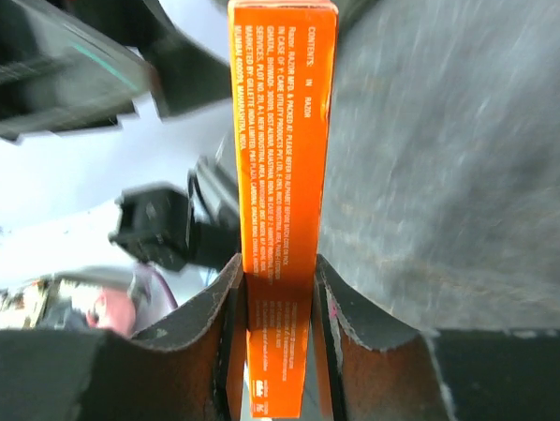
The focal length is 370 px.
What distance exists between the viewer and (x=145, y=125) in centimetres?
67.8

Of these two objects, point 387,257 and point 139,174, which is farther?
point 139,174

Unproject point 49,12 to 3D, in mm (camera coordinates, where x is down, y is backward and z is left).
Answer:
(-84, -156, 99)

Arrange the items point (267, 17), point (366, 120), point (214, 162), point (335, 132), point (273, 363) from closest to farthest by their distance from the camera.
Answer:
point (267, 17)
point (273, 363)
point (366, 120)
point (335, 132)
point (214, 162)

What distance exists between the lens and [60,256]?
0.420m

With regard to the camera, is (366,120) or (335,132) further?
(335,132)

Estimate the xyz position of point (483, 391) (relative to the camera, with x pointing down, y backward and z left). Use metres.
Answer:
(0.015, -0.030, -0.017)

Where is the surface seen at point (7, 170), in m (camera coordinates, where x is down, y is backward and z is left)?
(-0.068, -0.616, 0.458)

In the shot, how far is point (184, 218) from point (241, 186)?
1.080 feet

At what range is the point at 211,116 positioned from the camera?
28.36 inches

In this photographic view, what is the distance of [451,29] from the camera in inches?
11.57

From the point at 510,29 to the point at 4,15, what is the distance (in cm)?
29.9

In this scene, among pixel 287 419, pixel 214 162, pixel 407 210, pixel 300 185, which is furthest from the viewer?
pixel 214 162

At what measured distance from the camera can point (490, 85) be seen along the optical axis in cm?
25.1

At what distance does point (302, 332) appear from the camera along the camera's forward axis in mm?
139

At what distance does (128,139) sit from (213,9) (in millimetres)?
275

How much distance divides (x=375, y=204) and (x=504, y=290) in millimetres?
124

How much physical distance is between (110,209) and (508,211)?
0.392 meters

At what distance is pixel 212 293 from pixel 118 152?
25.73 inches

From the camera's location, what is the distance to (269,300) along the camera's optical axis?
12.9 cm

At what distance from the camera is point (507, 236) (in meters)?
0.213

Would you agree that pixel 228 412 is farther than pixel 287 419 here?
No

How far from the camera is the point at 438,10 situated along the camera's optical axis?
31.3 cm
